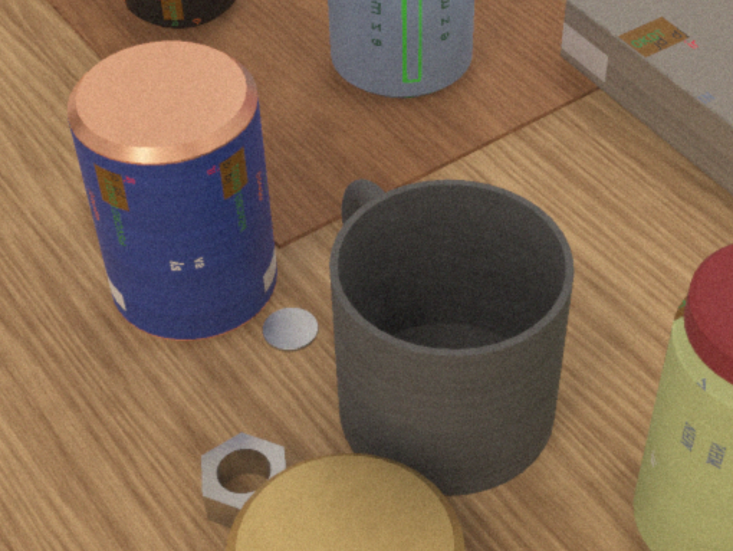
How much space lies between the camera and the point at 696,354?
414 millimetres

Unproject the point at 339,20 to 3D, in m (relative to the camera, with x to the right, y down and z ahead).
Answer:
(-0.013, -0.127, 0.656)

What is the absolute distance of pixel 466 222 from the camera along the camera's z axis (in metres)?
0.524

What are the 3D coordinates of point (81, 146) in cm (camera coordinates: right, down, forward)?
(-10.9, -4.9, 50.5)

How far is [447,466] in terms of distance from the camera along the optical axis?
1.634 feet

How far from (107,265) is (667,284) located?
24.9 cm

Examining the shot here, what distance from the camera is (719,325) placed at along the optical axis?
40.1 centimetres

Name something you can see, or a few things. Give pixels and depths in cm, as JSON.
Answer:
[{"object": "can", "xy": [177, 187], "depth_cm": 50.2}, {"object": "nut", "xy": [233, 465], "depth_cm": 51.6}]

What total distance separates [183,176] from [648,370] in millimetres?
213

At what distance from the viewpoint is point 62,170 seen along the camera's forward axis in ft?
2.132

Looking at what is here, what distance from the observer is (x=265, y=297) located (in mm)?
575

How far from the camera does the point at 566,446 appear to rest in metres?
0.527

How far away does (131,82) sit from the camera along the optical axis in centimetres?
51.9
